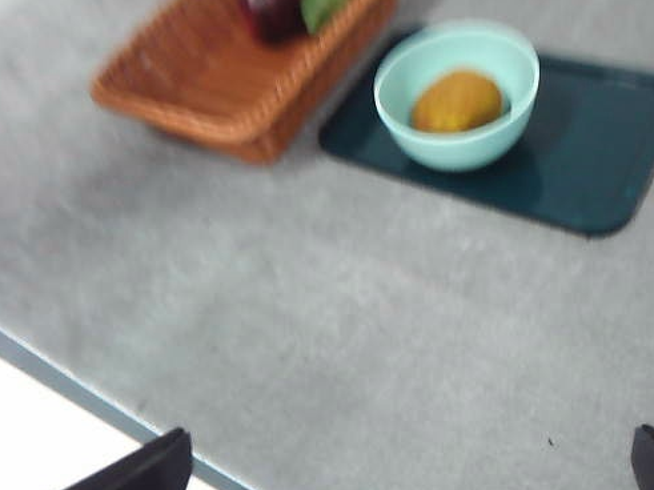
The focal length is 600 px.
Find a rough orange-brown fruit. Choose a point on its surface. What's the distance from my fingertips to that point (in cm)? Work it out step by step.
Where the fingertips would meet: at (416, 446), depth ~ 12.3 cm
Rough orange-brown fruit: at (457, 101), depth ~ 43.9 cm
Ahead = object depth - fingertip depth = 43.9 - 12.3 = 31.6 cm
Right of the fingertips ~ 3.3 cm
Down from the fingertips ~ -17.6 cm
Distance = sqrt(ahead**2 + right**2 + down**2) = sqrt(31.6**2 + 3.3**2 + (-17.6)**2) = 36.3 cm
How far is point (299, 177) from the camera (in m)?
0.500
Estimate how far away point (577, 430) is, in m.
0.350
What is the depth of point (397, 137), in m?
0.434
